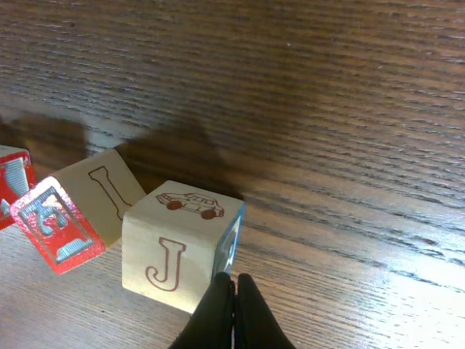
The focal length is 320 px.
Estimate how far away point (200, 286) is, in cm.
9.5
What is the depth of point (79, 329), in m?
0.172
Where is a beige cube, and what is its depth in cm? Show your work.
Location: (183, 222)
Opposite edges: (161, 300), (193, 187)
Apparent span = sqrt((193 - 161)^2 + (300 - 187)^2) = 117 px
Actual span: about 3.8 cm
Depth = focal length * actual span / apparent span = 320 * 3.8 / 117 = 10.4 cm
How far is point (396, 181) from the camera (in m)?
0.096
